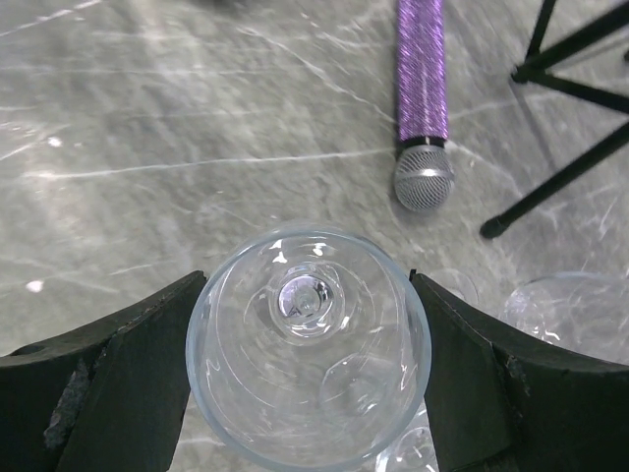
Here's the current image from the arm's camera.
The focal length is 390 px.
measured depth of point column 402, row 140: 333 mm
point column 19, row 346 distance from point column 402, row 140: 335 mm
point column 34, row 371 distance from point column 155, row 142: 276 mm
point column 430, row 188 → point column 432, row 305 length: 220 mm
point column 34, row 371 compared to point column 155, row 142, nearer: point column 34, row 371
